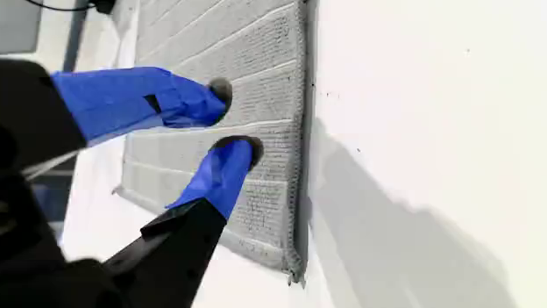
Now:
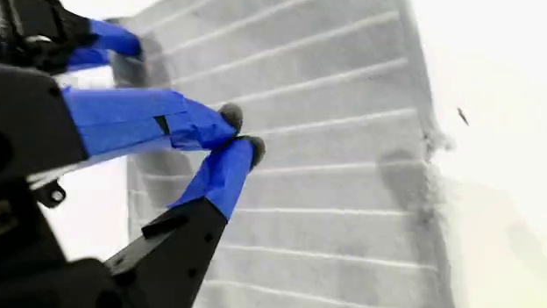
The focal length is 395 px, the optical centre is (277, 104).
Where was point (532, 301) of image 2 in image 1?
out of view
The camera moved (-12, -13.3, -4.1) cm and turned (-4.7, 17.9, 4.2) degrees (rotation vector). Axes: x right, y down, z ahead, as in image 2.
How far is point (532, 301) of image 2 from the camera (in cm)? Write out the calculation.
Same point in image 1: out of view, so can't triangulate
Depth by eye ≈ 17.2 cm
